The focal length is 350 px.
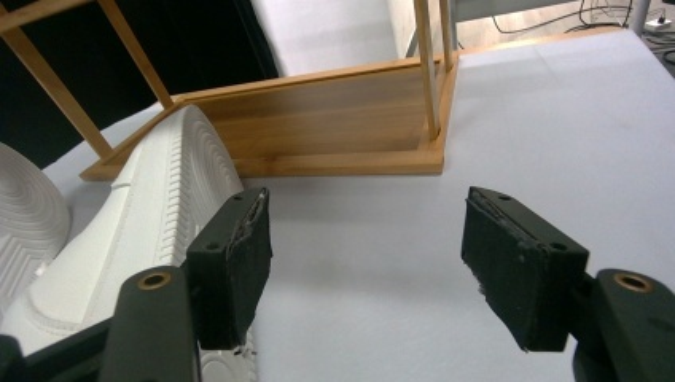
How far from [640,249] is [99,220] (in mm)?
288

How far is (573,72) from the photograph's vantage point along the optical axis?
0.33 meters

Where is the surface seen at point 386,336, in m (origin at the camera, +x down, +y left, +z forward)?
(0.078, -0.027, 0.185)

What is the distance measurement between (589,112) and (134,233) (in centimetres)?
33.5

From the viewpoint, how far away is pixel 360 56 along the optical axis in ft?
6.15

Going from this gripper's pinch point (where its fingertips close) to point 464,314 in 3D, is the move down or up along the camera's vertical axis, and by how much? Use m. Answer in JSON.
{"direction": "down", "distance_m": 0.057}

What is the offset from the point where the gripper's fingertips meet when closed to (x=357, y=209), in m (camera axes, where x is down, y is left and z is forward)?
(0.005, -0.007, 0.155)

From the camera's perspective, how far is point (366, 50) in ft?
6.05

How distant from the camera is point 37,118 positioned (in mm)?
1147

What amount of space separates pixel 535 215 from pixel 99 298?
159 millimetres

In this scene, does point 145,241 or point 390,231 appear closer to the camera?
point 145,241

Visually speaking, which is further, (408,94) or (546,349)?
(408,94)

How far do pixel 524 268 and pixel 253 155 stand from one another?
33.1 centimetres

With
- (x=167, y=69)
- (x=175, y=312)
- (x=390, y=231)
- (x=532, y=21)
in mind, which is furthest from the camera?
(x=532, y=21)

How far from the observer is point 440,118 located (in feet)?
1.03

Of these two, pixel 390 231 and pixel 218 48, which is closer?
pixel 390 231

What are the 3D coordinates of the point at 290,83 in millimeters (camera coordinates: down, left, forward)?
(-158, 66, 505)

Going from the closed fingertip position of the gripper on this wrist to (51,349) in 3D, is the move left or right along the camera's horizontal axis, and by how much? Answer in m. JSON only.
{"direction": "left", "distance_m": 0.057}

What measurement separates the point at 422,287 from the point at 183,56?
6.044ft

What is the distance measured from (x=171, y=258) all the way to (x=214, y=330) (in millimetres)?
90

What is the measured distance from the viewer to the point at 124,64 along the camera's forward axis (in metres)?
1.45

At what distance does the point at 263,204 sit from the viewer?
0.310ft

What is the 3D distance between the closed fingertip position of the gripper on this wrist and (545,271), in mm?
56

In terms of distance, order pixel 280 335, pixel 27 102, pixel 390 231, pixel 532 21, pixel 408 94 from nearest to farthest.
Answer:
pixel 280 335, pixel 390 231, pixel 408 94, pixel 27 102, pixel 532 21

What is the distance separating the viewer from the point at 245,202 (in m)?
0.09

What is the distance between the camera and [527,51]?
1.265ft

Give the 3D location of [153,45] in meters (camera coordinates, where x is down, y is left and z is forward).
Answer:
(-0.662, 0.824, 1.550)
